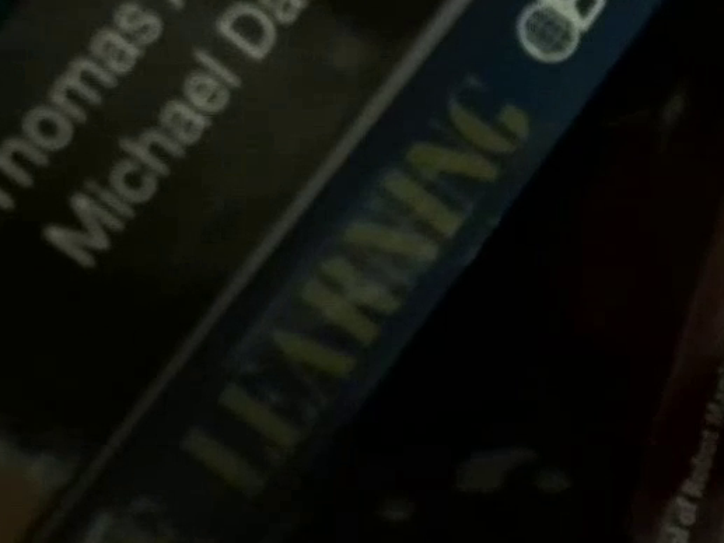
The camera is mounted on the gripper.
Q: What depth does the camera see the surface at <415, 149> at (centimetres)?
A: approximately 13.4cm
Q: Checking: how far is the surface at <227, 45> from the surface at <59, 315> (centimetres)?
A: approximately 3.4cm
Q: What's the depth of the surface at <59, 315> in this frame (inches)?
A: approximately 4.4in
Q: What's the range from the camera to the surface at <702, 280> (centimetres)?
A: approximately 16.3cm
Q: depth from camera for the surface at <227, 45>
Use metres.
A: approximately 0.117m
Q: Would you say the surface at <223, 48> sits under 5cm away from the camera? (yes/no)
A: no
